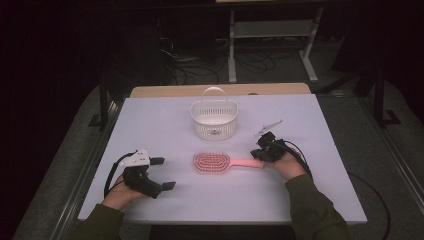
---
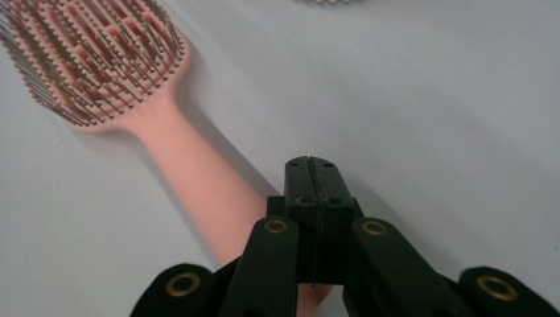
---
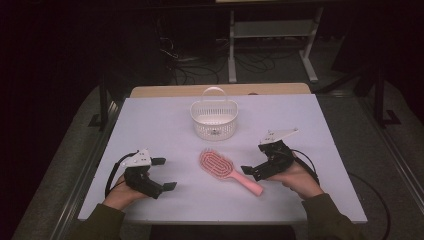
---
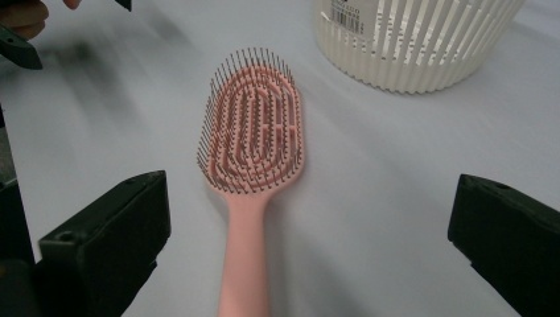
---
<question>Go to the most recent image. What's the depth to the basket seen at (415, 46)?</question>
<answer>roughly 18.6 cm</answer>
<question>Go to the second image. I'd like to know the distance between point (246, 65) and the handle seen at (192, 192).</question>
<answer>roughly 7.5 cm</answer>
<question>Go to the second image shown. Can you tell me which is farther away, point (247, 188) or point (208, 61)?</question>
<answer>point (208, 61)</answer>
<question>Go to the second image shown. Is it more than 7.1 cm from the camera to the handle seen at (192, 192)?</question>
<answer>yes</answer>
